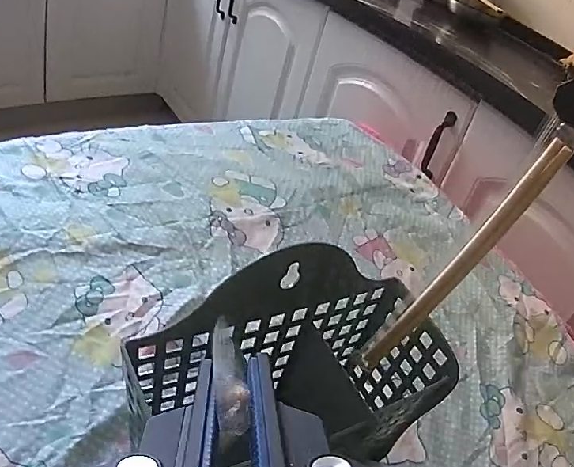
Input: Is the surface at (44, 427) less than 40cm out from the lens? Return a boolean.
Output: true
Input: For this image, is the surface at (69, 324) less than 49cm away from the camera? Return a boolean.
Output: true
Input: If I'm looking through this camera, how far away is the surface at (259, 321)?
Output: 26cm
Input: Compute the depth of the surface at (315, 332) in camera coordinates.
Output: 28cm
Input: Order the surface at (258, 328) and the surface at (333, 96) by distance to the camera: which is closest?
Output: the surface at (258, 328)
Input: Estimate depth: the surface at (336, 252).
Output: 25cm
